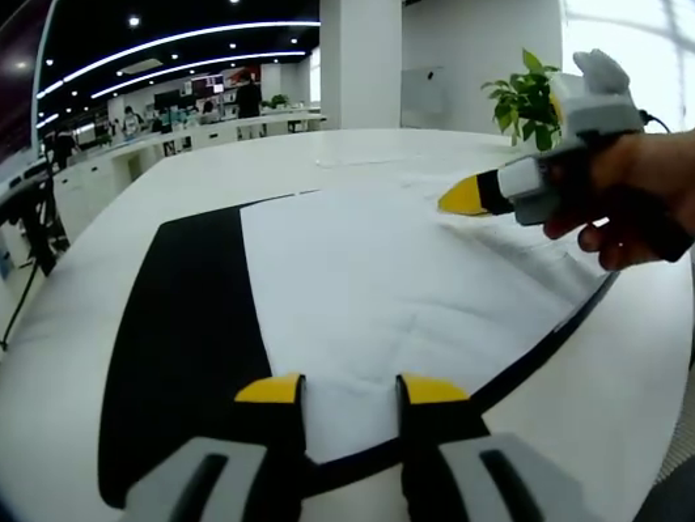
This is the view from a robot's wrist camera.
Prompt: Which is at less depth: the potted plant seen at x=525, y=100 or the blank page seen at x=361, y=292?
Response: the blank page

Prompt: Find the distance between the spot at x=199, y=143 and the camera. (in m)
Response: 1.851 m.

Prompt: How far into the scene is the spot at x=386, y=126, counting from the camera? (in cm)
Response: It's about 280.6 cm away.

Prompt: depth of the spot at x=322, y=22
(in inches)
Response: It's about 89.7 in away.

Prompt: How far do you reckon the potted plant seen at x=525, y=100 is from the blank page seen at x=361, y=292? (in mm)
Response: Roughly 858 mm in a straight line.

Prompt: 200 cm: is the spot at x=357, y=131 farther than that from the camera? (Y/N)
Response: N

